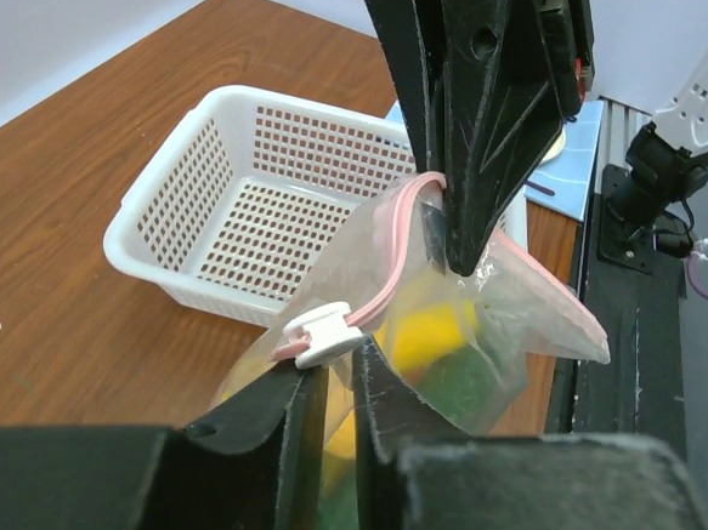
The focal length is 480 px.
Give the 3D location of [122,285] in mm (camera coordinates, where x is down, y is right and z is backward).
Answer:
(20, -230, -473)

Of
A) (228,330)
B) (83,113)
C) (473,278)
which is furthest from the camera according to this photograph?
(83,113)

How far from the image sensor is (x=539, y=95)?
17.2 centimetres

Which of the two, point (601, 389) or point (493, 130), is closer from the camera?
point (493, 130)

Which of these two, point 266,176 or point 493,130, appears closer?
point 493,130

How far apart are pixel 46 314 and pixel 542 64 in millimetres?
466

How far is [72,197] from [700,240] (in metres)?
0.795

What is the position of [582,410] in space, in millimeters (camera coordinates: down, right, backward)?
(143, 225, -459)

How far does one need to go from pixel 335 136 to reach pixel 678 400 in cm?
45.8

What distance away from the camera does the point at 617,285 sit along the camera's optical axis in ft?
1.838

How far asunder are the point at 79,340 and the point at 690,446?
1.927 ft

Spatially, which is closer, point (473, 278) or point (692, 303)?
point (473, 278)

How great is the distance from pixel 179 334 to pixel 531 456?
1.495ft

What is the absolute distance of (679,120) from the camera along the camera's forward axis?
1.585 feet

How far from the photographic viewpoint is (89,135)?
23.29 inches

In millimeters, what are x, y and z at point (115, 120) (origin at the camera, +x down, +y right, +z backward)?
(-187, -308, -614)

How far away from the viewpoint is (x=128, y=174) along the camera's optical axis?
0.562 metres

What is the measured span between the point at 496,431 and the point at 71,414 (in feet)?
1.213

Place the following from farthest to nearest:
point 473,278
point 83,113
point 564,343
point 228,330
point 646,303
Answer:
point 83,113, point 646,303, point 228,330, point 564,343, point 473,278

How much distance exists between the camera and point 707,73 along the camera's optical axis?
0.436 metres

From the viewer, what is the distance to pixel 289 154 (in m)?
0.554

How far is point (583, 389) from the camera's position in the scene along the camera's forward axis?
473 millimetres

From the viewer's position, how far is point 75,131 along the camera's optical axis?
0.591 meters
